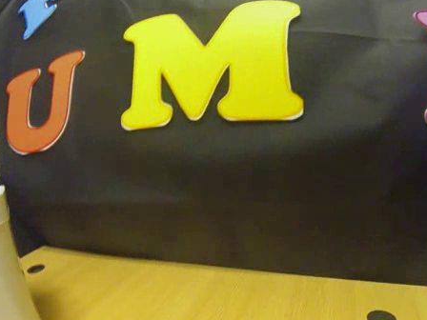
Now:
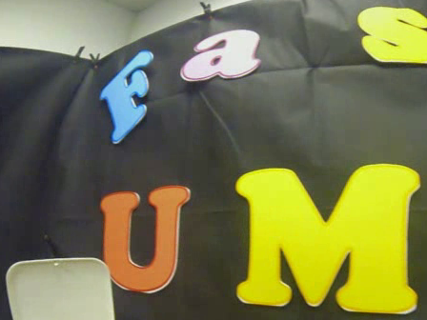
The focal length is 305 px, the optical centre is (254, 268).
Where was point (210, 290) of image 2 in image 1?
[100, 134]
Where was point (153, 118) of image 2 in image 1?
[61, 11]
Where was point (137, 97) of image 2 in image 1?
[50, 1]
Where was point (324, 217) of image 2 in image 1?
[204, 42]
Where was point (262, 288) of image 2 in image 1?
[144, 111]
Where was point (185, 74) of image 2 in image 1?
out of view
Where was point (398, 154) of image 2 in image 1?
out of view
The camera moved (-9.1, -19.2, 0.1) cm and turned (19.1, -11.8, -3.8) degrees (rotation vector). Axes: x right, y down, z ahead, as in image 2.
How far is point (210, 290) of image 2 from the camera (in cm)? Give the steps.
In image 1: (100, 134)
Lens distortion: too large to triangulate
Depth by eye ≈ 64.1 cm
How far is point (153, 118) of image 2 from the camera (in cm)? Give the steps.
In image 1: (61, 11)
Lens distortion: too large to triangulate
Depth by eye ≈ 69.8 cm
